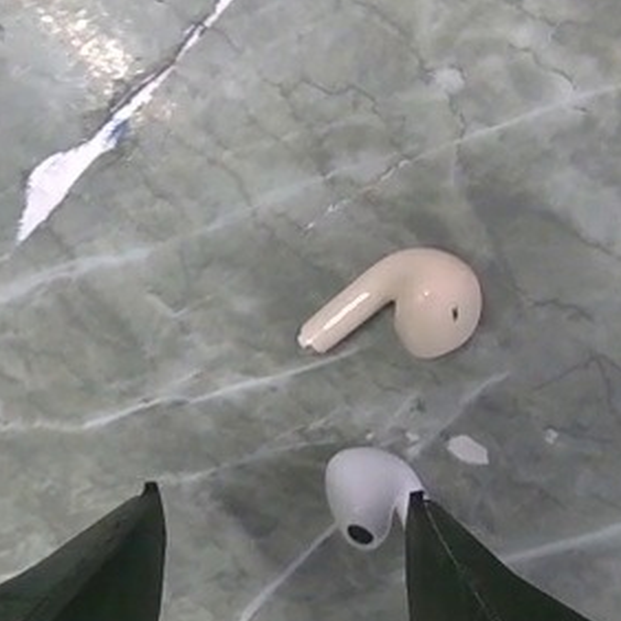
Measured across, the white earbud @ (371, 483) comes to 1.7 cm.
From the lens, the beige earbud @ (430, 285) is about 13.8 cm away.
